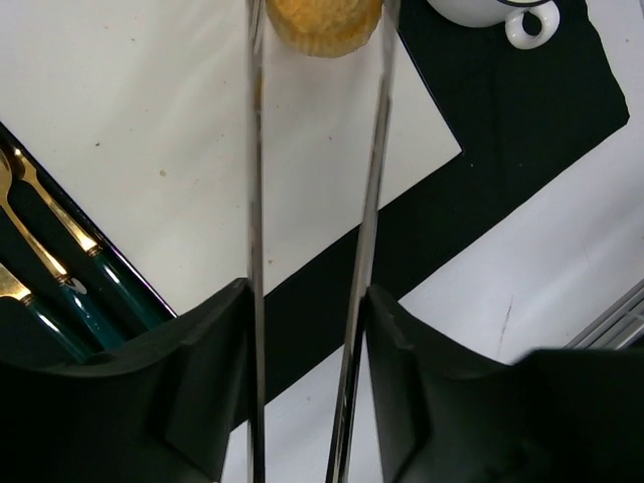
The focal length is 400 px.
If the gripper's shell got scuffed by the white cup, which side, left or right in the camera's view, would the scuff least likely be on?

Left

If the camera panned left, would the white cup's distance from the centre of the view grow?

Yes

